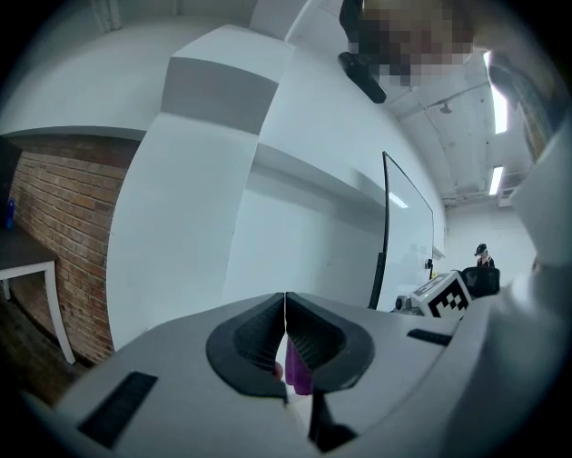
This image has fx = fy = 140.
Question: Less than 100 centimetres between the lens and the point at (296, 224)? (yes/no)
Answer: yes

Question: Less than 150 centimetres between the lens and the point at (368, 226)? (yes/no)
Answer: yes

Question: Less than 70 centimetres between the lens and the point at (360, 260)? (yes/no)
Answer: no

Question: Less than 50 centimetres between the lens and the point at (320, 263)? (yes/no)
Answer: no

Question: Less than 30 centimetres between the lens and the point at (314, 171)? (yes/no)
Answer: no

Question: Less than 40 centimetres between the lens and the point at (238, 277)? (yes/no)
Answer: no

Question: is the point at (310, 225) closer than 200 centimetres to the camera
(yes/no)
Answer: yes

